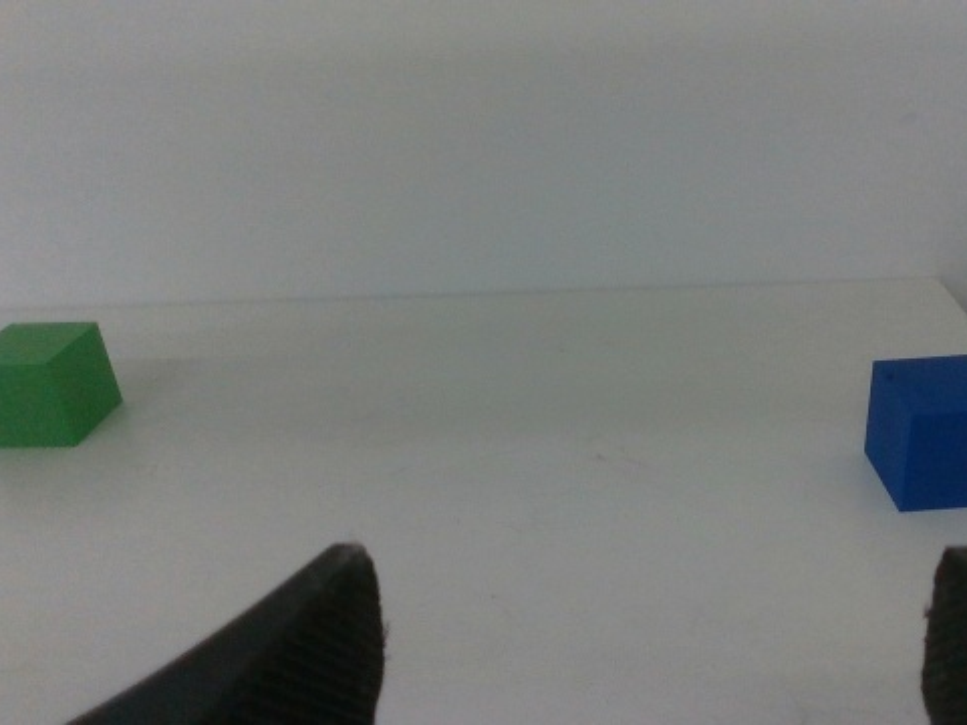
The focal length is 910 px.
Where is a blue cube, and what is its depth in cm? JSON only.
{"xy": [947, 427], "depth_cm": 37.9}
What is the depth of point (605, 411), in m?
0.49
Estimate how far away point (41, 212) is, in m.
0.64
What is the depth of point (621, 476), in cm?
43.8
